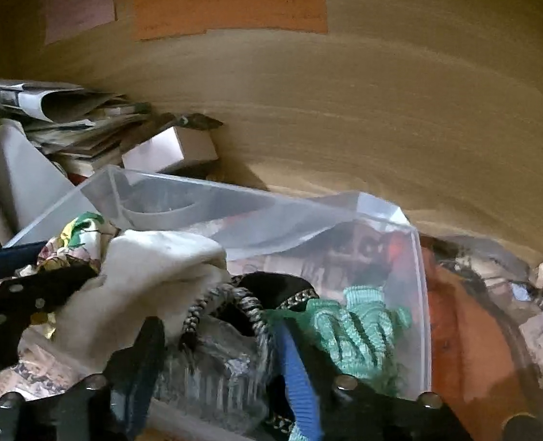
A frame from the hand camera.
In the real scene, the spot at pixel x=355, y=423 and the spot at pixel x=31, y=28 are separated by 56 centimeters, point to point.
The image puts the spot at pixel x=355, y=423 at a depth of 6 centimeters.
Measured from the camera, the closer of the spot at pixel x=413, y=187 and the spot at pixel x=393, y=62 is the spot at pixel x=393, y=62.
